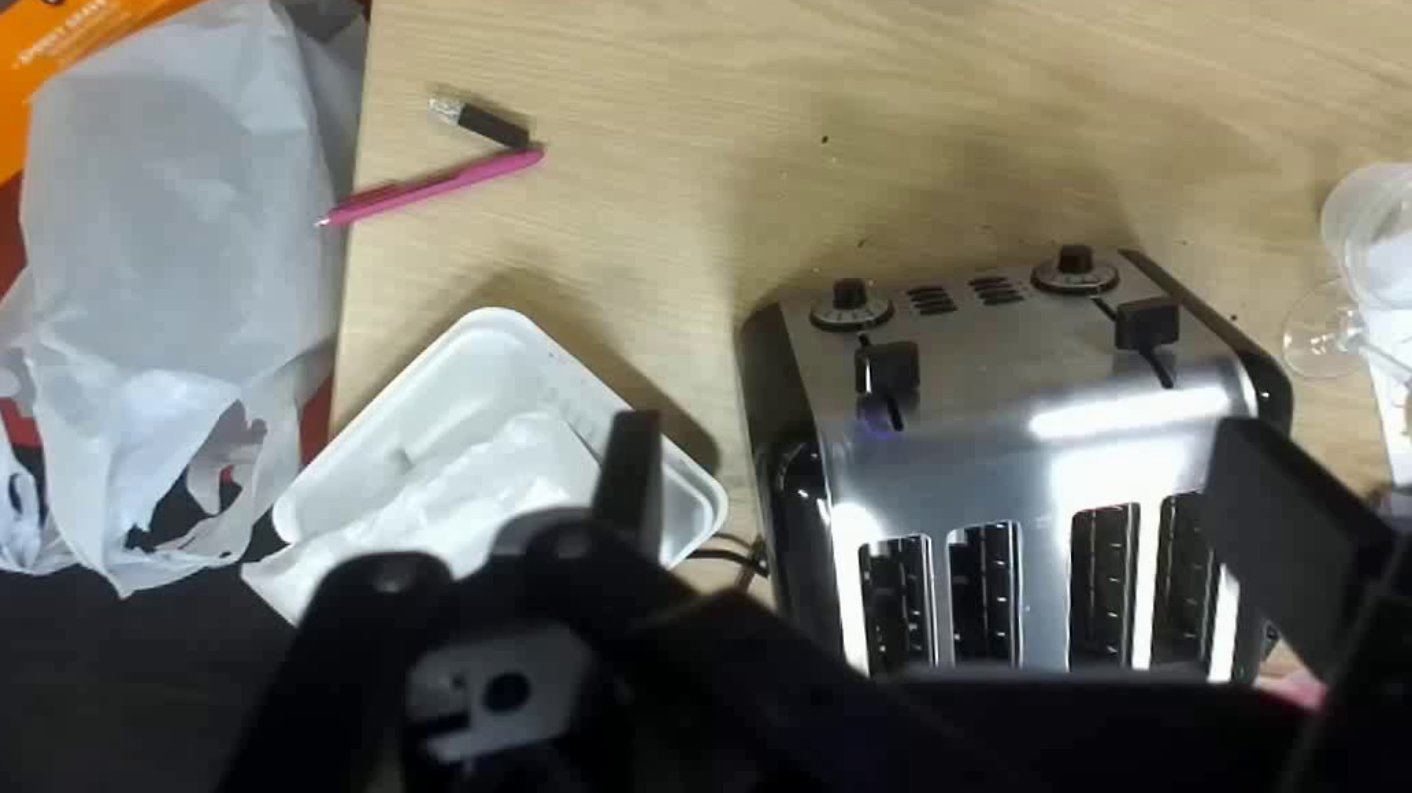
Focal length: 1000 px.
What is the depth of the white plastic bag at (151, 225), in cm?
59.8
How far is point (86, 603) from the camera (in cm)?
154.5
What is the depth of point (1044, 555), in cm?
54.5
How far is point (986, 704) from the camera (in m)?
0.09
